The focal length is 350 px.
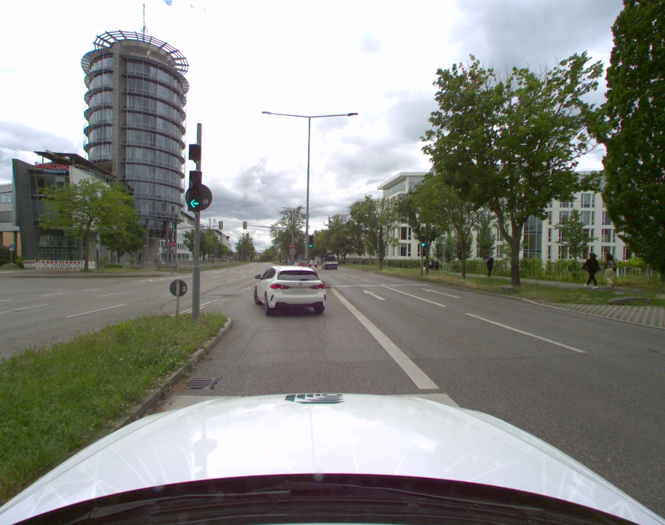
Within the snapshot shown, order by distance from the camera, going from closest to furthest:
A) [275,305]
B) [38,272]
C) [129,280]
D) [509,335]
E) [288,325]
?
1. [509,335]
2. [288,325]
3. [275,305]
4. [129,280]
5. [38,272]

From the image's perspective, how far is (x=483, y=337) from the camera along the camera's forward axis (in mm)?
7389

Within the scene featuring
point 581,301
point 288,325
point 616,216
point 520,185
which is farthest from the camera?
point 616,216

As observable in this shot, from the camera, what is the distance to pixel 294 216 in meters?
61.3

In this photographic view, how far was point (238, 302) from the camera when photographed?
44.3ft

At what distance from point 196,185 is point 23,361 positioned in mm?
4266

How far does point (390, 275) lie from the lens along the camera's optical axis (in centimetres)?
3383

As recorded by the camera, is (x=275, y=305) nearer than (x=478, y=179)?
Yes

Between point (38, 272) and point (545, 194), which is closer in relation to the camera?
point (545, 194)

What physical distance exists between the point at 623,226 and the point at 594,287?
4.50 m

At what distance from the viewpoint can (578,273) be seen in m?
21.8

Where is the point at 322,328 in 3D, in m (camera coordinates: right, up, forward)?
(-0.27, -1.57, 8.44)

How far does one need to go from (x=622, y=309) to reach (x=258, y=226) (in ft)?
121

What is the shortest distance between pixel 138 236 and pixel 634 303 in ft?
183

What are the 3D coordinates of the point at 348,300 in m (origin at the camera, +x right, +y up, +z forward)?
(0.56, -1.51, 14.25)

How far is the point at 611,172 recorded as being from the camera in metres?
18.8

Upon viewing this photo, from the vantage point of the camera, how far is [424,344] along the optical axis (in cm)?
678

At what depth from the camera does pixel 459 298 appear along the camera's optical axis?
1426 centimetres

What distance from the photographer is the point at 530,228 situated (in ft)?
225

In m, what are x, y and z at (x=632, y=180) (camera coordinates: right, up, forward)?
(15.96, 4.32, 19.97)

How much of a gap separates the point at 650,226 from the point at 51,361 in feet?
75.1

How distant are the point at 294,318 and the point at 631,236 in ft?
62.4

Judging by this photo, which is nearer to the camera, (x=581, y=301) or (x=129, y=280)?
(x=581, y=301)
